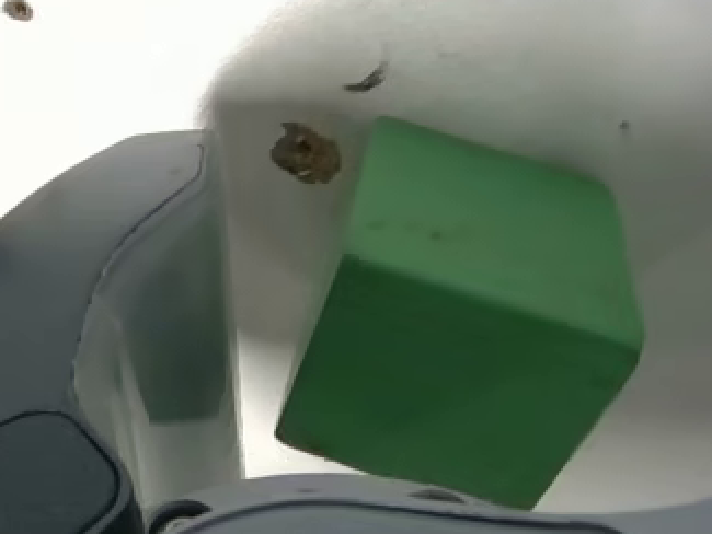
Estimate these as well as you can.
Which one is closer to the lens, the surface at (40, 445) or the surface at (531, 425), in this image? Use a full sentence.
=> Of the surface at (40, 445) and the surface at (531, 425), the one in front from the camera's view is the surface at (40, 445).
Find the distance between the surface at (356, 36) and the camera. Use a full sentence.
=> The surface at (356, 36) lies at roughly 5.3 in from the camera.
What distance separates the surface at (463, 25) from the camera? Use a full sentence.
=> From where the picture was taken, the surface at (463, 25) is about 5.2 in away.
